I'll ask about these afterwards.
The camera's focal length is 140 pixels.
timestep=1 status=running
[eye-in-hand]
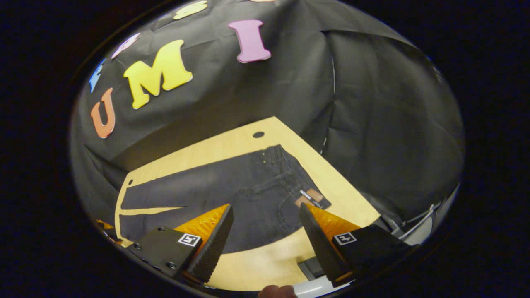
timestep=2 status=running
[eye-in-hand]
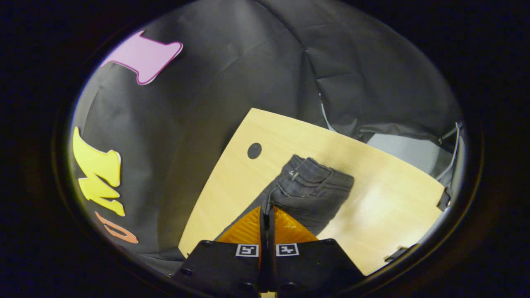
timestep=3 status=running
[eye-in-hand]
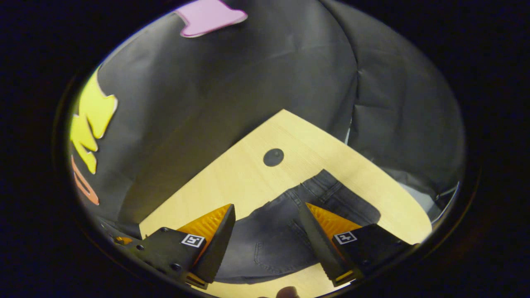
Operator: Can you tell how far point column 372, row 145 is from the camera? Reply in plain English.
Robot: Looks like 66 cm.
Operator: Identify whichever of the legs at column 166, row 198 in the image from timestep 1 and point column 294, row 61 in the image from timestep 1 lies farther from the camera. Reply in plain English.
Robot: That's point column 294, row 61 in the image from timestep 1.
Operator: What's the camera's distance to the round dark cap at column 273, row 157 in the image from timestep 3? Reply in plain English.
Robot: I'd estimate 34 cm.
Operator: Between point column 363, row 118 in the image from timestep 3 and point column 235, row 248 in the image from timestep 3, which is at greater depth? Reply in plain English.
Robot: Probably point column 363, row 118 in the image from timestep 3.
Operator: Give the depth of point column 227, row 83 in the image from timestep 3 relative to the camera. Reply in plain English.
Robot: Depth: 31 cm.
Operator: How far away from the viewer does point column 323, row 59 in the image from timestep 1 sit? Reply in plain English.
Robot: I'd say 53 cm.
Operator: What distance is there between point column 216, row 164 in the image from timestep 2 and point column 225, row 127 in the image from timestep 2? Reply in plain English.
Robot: I get 17 cm.
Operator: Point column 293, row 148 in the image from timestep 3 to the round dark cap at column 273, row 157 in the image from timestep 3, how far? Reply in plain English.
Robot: Estimated: 6 cm.
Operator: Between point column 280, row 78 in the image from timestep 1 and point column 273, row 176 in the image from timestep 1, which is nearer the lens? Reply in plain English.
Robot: The nearer one is point column 273, row 176 in the image from timestep 1.
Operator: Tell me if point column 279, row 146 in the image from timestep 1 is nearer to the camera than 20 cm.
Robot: no
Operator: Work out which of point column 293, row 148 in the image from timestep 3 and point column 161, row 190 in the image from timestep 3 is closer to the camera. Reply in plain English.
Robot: Point column 293, row 148 in the image from timestep 3, it seems.
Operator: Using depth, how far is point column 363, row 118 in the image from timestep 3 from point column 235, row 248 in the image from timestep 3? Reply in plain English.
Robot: That's roughly 85 cm.
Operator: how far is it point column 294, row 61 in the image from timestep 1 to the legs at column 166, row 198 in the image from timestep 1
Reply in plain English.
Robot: It's about 89 cm.
